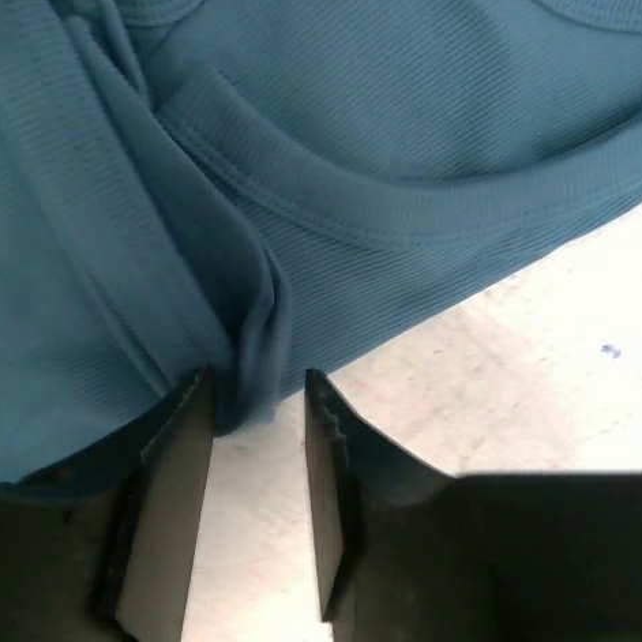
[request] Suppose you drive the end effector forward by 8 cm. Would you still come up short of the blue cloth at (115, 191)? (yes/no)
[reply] No
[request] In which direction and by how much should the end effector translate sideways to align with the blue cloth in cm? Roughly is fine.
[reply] That's 4 cm to the left.
